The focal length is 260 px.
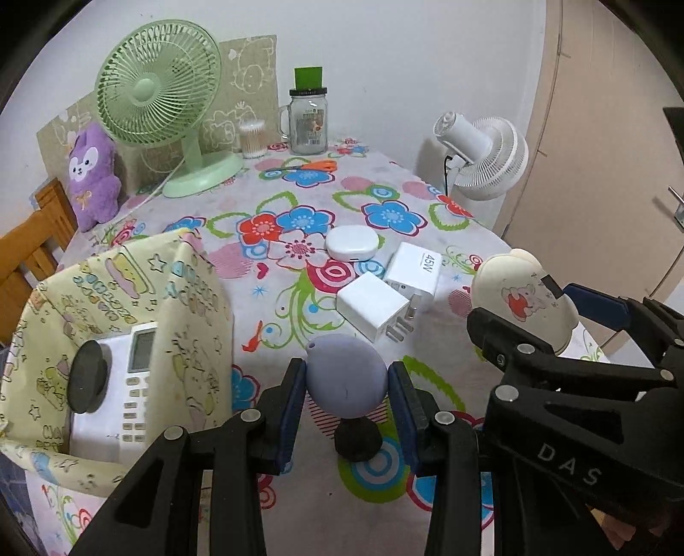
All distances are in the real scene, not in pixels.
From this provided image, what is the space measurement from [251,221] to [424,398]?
0.986ft

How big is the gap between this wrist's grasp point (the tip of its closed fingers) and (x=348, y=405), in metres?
0.026

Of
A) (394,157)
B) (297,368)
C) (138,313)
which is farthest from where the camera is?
(394,157)

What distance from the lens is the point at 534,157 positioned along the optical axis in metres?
0.805

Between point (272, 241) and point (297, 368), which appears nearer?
point (297, 368)

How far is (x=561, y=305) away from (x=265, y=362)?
0.699ft

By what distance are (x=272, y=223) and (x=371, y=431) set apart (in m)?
0.259

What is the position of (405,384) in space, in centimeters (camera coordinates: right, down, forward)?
(2.4, 3.4, 9.8)

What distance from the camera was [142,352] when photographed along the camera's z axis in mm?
158

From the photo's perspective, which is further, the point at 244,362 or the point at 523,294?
the point at 244,362

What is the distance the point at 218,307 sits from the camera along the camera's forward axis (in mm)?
174

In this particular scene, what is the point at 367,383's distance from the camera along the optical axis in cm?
11.0

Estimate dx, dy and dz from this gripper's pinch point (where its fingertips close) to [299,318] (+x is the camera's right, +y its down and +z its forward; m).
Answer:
(-0.038, -0.018, 0.089)

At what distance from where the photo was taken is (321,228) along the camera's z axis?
0.300 m

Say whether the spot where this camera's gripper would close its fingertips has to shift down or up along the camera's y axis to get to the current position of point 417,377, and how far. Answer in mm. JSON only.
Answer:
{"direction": "down", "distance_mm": 25}

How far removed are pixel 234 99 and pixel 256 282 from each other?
475mm

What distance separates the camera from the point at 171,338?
98 mm

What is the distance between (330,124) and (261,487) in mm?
707

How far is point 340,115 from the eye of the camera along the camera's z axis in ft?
1.807

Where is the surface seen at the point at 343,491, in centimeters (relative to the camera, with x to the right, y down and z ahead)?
(0.0, 12.2, 13.5)

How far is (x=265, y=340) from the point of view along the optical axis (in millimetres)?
205

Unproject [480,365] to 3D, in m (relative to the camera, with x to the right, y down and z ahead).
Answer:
(0.112, 0.055, 0.192)

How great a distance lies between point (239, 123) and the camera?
0.461 meters

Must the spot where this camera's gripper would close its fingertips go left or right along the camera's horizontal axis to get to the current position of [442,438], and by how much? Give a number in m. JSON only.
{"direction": "right", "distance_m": 0.030}

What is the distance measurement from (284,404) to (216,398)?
0.077 metres

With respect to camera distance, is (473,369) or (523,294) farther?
(473,369)

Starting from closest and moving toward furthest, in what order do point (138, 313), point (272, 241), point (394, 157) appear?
point (138, 313) < point (272, 241) < point (394, 157)
